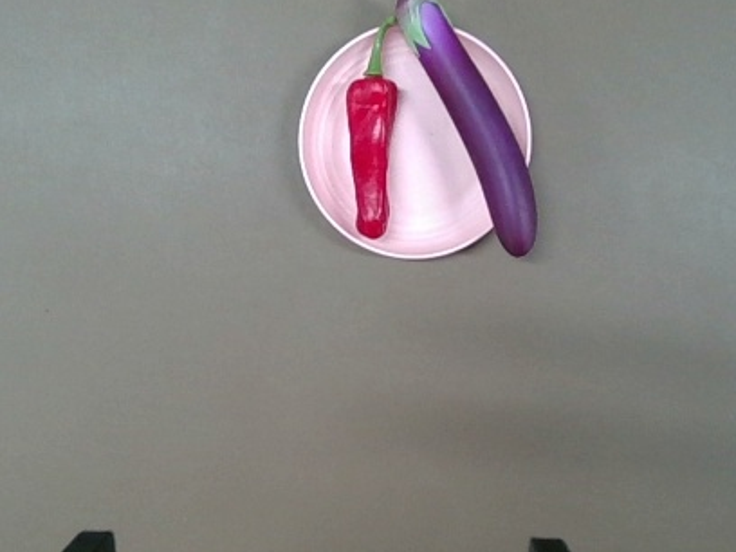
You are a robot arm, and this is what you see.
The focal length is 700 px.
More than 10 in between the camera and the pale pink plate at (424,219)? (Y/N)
Y
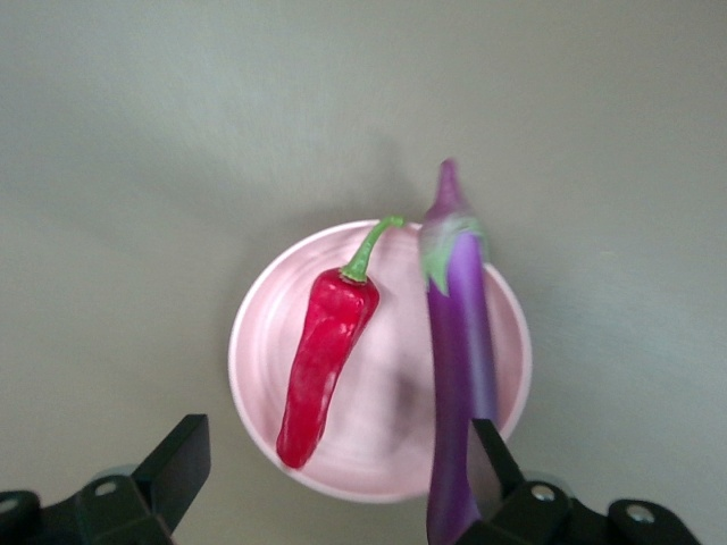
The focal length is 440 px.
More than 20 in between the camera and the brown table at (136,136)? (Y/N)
N
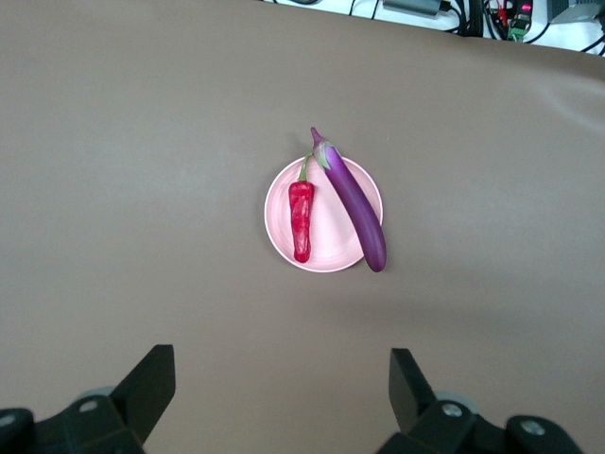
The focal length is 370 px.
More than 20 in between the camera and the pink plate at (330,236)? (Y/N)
Y
